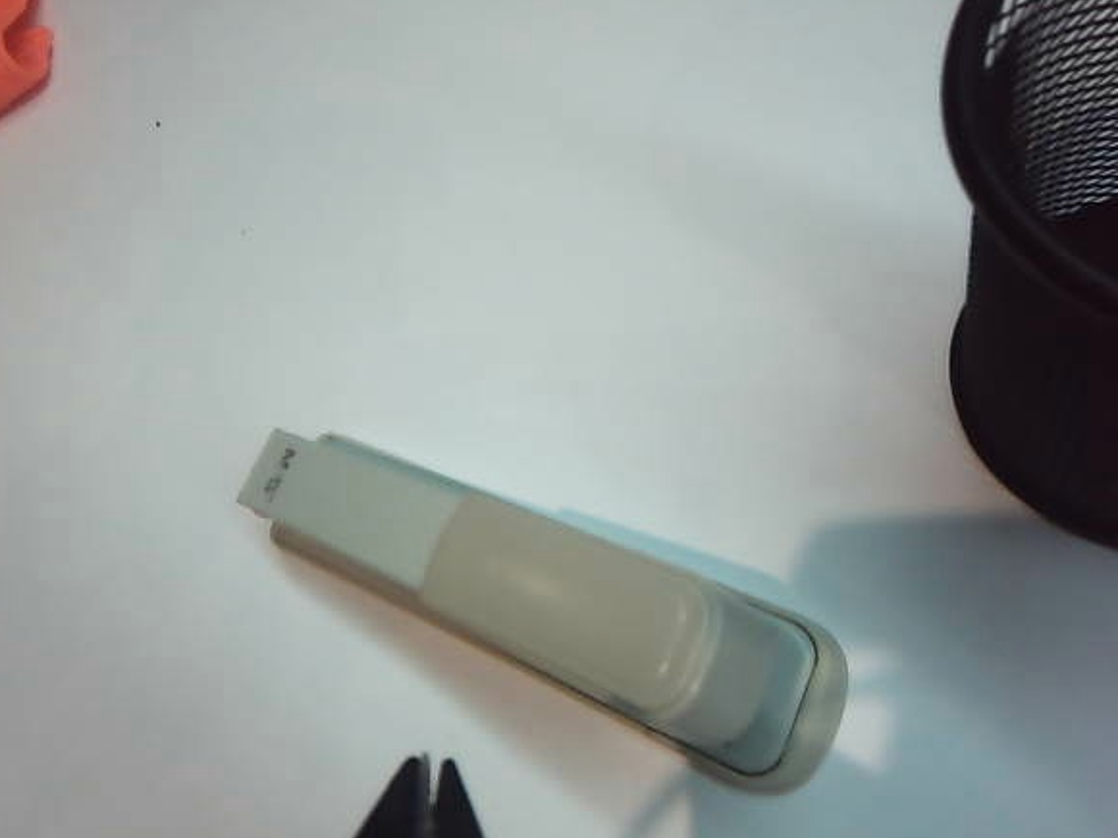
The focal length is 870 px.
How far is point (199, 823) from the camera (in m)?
0.249
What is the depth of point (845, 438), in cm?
21.2
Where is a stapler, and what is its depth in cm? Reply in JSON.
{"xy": [542, 605], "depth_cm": 16.7}
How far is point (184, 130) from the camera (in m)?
0.372
